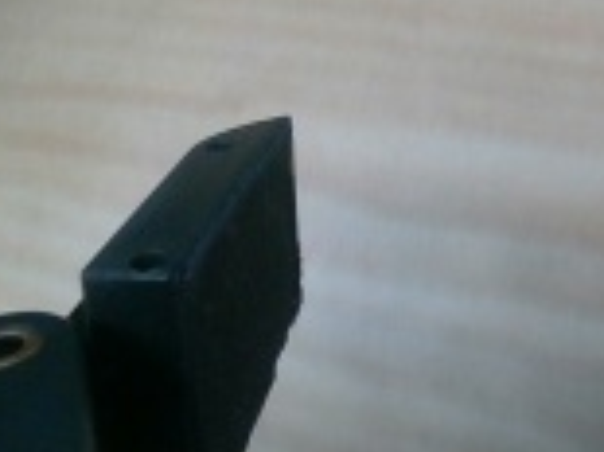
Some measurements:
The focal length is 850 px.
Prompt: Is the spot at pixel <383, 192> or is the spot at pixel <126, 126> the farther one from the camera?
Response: The spot at pixel <126, 126> is deeper.

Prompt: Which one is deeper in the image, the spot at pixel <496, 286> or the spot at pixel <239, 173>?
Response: That's the spot at pixel <496, 286>.

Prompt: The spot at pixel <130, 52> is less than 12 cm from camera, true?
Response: no

